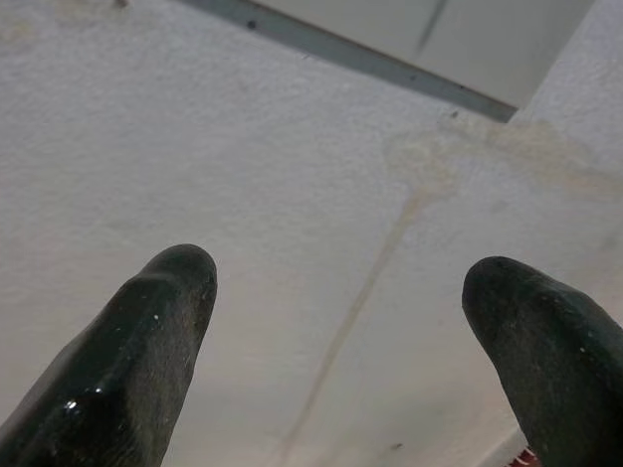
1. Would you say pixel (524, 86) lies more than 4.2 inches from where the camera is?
Yes.
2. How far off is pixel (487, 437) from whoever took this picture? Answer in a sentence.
The range from the camera to pixel (487, 437) is 18.9 inches.
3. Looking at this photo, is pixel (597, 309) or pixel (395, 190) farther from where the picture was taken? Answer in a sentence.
Looking at pixel (597, 309) and pixel (395, 190), the one further back is pixel (395, 190).
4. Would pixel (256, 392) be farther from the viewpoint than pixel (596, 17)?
Yes.
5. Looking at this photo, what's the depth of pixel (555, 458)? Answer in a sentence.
Pixel (555, 458) sits 2.8 inches from the camera.
